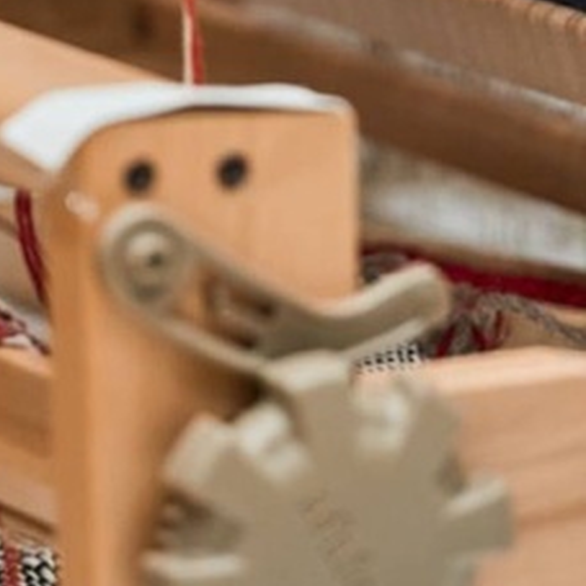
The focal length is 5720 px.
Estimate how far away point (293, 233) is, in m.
1.115
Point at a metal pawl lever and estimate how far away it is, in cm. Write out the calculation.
Position in the image: (251, 300)
Opposite edges: (104, 269), (424, 331)
Span in the image = √((424 - 104)² + (331 - 269)²) = 326 px
True span ≈ 6.3 cm
Distance from the camera = focal length · true span / span in the image = 5720 · 6.3 / 326 = 110.5 cm
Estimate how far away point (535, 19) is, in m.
1.432
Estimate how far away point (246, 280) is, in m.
1.095
